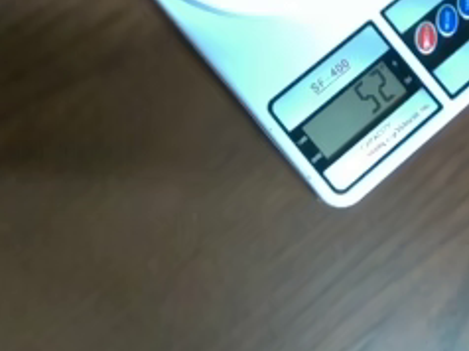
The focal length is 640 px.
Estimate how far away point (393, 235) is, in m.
0.307
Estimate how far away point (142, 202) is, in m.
0.307
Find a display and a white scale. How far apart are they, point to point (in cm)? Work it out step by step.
Display: at (367, 101), depth ≈ 30.6 cm
White scale: at (357, 36), depth ≈ 30.9 cm
Gap across the image ≈ 3.2 cm
Depth gap = 30.9 - 30.6 = 0.3 cm
Distance = √(gap across the image² + depth gap²) = √(3.2² + 0.3²) = 3.2 cm
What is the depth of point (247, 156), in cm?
31.4
